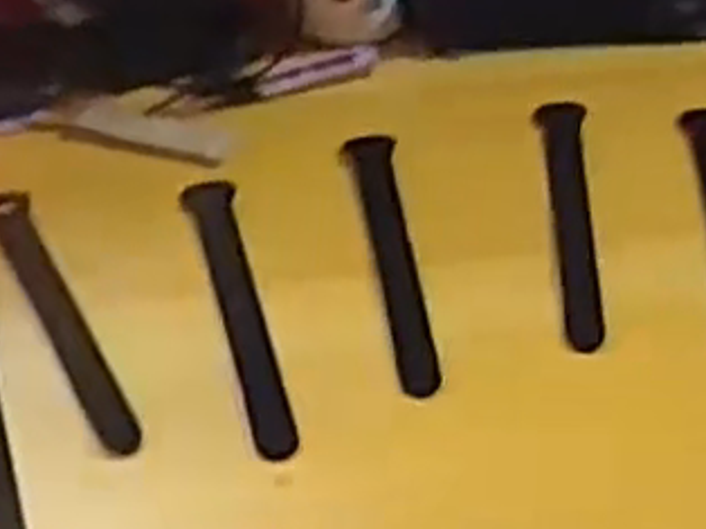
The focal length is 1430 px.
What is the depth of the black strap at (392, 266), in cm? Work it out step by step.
Opposite edges: (365, 137), (420, 399)
Physical span ≈ 12.9 cm
Span in pixels = √((420 - 365)² + (399 - 137)²) = 268 px
Distance = focal length × physical span / span in pixels = 1430 × 12.9 / 268 = 68.8 cm
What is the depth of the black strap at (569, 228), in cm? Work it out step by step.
Opposite edges: (558, 103), (581, 354)
Physical span ≈ 12.6 cm
Span in pixels = √((581 - 558)² + (354 - 103)²) = 252 px
Distance = focal length × physical span / span in pixels = 1430 × 12.6 / 252 = 71.5 cm
